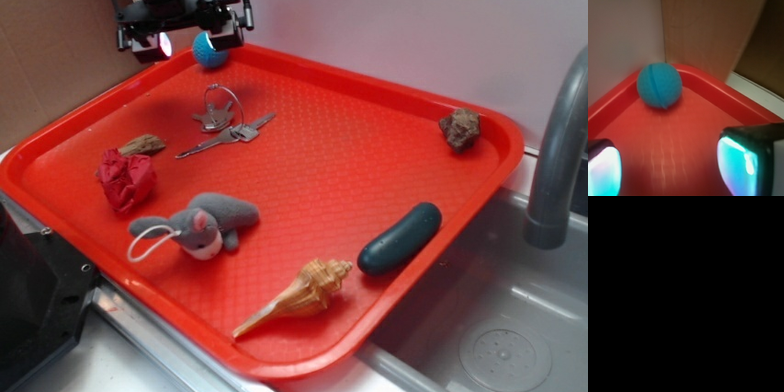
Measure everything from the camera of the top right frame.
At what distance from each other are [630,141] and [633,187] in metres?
0.043

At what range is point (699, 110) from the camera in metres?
0.160

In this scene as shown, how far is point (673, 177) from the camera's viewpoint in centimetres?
11.8

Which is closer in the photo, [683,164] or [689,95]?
[683,164]

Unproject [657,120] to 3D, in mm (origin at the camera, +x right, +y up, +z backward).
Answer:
(-32, -25, -149)

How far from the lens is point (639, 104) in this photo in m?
0.159

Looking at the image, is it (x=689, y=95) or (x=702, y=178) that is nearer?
(x=702, y=178)

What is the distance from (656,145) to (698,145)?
4.3 centimetres

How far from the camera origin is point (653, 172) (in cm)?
11.8

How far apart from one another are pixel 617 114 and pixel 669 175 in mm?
87

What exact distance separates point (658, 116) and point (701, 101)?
0.055m

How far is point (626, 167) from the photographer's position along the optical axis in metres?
0.118

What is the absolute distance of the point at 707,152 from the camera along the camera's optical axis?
13.3 cm

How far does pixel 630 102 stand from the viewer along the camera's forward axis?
15.6 cm

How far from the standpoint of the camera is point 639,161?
0.402 feet

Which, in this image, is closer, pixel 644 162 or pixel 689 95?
pixel 644 162

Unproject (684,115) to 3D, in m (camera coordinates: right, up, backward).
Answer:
(-0.001, -0.020, -0.155)

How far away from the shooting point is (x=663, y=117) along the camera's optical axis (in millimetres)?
151

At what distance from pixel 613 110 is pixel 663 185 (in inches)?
3.62

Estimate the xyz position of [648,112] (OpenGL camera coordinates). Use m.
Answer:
(-0.043, -0.016, -0.154)

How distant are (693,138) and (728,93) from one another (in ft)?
0.200
